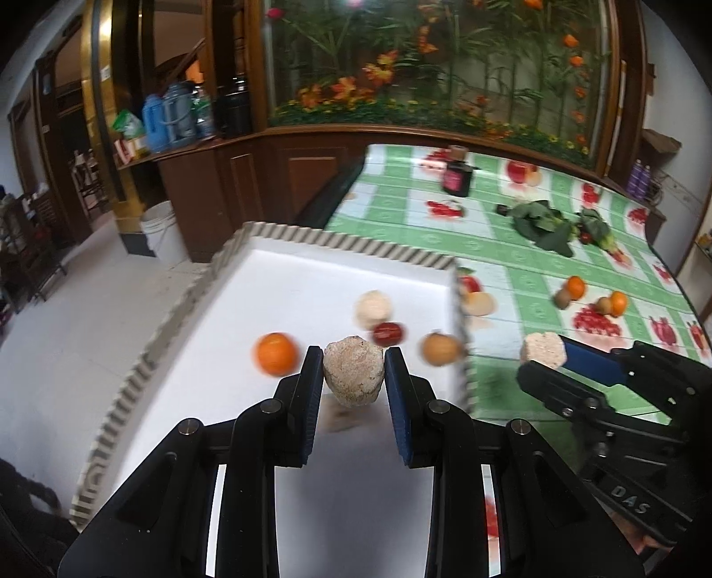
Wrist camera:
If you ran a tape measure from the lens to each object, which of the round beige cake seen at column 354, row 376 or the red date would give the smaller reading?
The round beige cake.
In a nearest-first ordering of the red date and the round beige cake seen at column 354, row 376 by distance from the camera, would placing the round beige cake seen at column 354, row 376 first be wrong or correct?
Correct.
